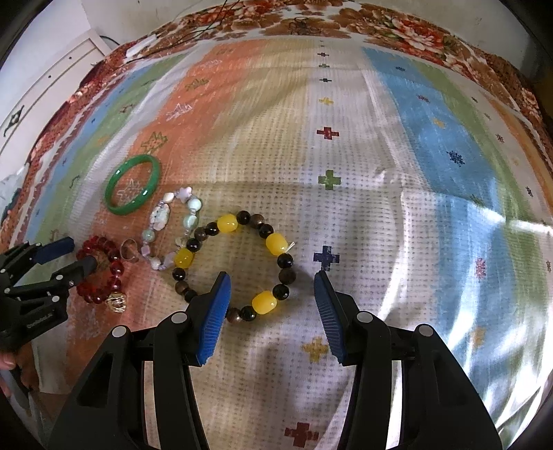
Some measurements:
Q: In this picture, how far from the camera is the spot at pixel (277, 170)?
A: Looks like 16.1 cm.
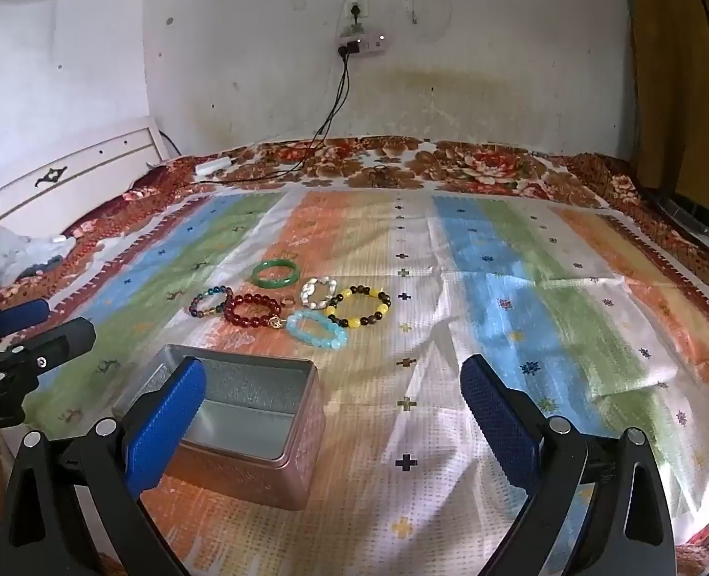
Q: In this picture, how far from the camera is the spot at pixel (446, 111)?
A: Looks like 98.3 cm.
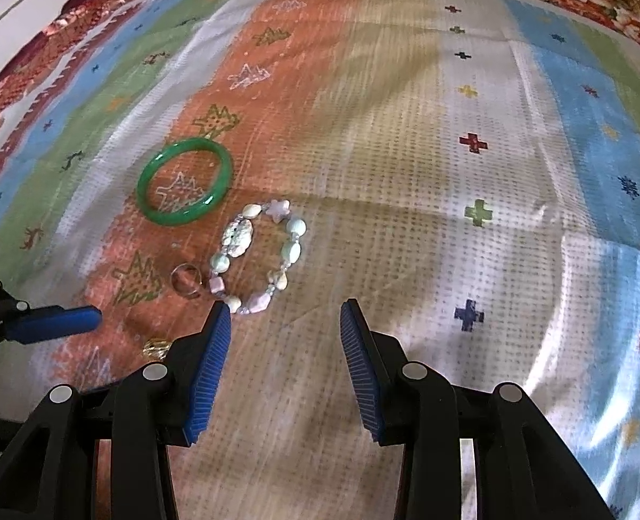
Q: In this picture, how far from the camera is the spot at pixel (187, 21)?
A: Looks like 32.8 cm.
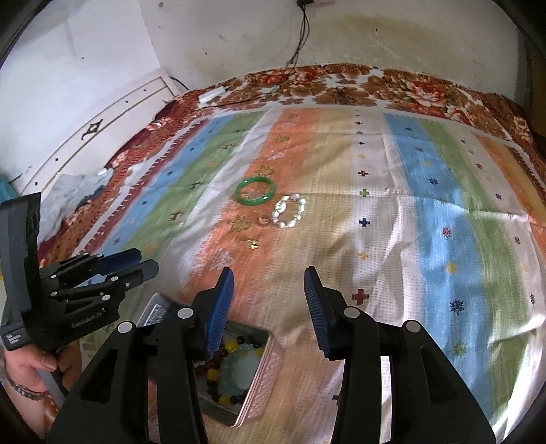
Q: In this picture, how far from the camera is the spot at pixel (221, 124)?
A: Looks like 64.9 cm.
